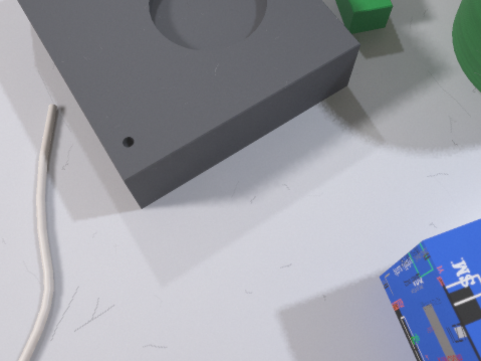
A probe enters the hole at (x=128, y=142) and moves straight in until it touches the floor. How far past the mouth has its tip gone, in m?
about 0.004 meters
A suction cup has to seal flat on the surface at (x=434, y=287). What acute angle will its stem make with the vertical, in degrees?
about 90 degrees
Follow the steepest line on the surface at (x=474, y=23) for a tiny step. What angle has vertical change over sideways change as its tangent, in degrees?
about 86 degrees
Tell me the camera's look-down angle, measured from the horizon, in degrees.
about 70 degrees
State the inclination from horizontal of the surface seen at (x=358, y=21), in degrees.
about 90 degrees
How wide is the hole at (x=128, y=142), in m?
about 0.004 meters
